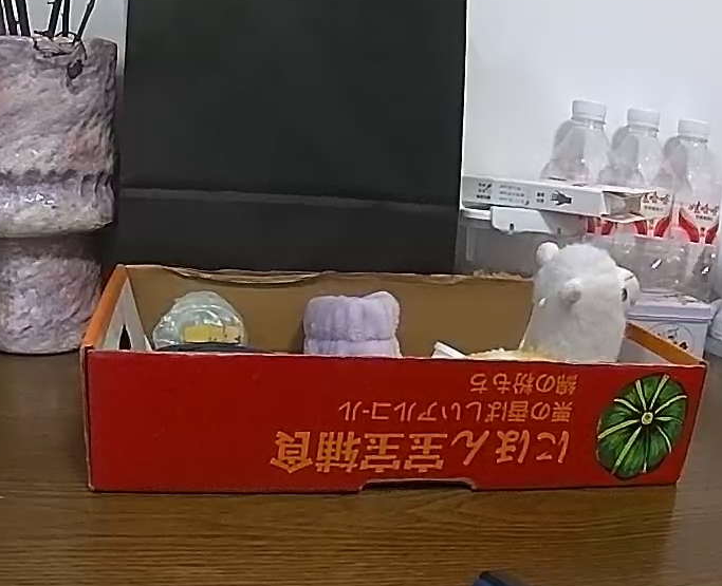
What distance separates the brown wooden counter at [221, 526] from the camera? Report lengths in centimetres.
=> 33.1 cm.
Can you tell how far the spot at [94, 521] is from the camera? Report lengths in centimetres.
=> 32.1 cm.
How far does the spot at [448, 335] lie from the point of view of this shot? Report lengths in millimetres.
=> 604 mm.
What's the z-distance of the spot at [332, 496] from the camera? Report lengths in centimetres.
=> 37.0 cm.
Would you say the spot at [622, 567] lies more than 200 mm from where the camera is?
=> Yes.
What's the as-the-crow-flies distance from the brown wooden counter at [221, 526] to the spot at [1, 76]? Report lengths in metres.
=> 0.359 m.
